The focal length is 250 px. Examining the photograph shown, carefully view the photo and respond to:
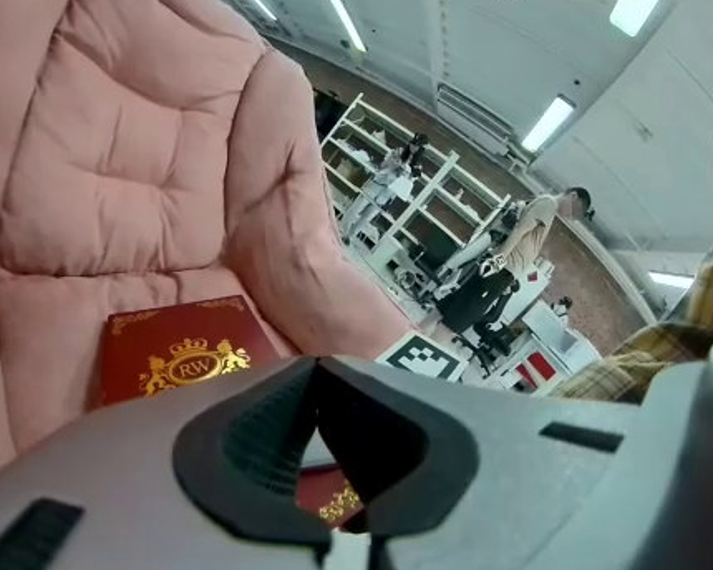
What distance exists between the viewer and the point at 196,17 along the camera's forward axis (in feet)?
0.646

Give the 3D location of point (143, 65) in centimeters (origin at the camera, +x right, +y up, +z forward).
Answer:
(-29.6, 30.3, 18.7)

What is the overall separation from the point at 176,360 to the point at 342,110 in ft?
15.780

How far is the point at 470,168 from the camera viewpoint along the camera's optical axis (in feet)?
12.186

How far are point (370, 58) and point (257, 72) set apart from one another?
4.717 m

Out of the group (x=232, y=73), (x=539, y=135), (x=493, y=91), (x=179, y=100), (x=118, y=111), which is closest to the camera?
(x=118, y=111)

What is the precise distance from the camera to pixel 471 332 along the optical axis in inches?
130.26

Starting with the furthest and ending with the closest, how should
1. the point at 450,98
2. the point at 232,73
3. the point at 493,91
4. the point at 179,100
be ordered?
the point at 450,98, the point at 493,91, the point at 232,73, the point at 179,100

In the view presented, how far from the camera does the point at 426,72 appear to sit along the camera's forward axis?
9.558ft

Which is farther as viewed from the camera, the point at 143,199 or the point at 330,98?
the point at 330,98

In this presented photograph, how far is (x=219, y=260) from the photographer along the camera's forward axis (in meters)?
0.420

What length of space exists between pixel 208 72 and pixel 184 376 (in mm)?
459

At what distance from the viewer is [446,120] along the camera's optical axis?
368.8 centimetres

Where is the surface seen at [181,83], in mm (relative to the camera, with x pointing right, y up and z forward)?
(-272, 313, 253)

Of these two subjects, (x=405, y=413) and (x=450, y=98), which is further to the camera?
(x=450, y=98)

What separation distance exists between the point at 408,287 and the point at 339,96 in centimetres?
364.2

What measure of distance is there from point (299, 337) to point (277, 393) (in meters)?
0.317

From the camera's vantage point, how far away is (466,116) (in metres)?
3.219

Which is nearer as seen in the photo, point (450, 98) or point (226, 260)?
point (226, 260)

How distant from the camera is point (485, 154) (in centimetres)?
366.2

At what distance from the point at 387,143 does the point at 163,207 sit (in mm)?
4247

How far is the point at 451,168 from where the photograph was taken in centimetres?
350.8

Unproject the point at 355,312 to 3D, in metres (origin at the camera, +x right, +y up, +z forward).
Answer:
(-0.001, -0.042, 0.385)
